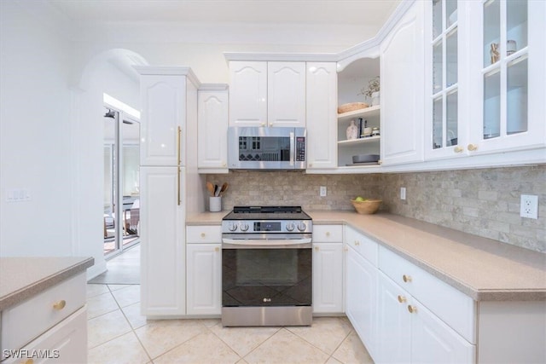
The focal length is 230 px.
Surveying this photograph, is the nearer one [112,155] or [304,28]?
[304,28]

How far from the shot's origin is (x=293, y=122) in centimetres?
232

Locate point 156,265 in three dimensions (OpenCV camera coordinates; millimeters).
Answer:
(-1006, 722, 2027)

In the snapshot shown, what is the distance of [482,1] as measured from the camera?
1037mm

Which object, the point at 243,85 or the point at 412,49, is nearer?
the point at 412,49

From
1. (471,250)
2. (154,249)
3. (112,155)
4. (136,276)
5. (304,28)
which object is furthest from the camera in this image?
(112,155)

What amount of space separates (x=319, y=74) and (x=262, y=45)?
0.81 m

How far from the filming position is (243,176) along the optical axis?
2643 millimetres

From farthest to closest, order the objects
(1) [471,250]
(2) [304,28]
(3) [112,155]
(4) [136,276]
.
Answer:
(3) [112,155], (4) [136,276], (2) [304,28], (1) [471,250]

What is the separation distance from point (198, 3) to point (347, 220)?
2501 millimetres

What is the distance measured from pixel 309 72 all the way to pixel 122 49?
6.82 feet

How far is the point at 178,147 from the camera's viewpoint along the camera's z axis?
2.01 metres

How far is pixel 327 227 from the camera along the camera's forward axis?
206 cm

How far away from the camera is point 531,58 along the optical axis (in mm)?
830

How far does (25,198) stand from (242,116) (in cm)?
206

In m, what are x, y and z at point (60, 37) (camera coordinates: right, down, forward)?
(-2.21, -1.50, 2.44)

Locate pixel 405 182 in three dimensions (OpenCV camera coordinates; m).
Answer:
(1.23, 0.01, 2.18)

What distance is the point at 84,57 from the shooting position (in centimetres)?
260

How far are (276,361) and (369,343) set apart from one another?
650 mm

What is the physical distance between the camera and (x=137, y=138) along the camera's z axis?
16.7 feet

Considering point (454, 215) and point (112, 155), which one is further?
point (112, 155)

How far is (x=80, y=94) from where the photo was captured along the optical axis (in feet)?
8.86

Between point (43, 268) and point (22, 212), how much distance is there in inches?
68.6
